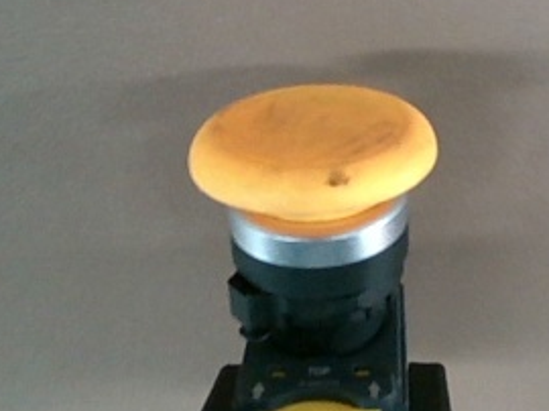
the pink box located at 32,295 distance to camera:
not found
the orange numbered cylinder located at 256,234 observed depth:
can't see any orange numbered cylinder
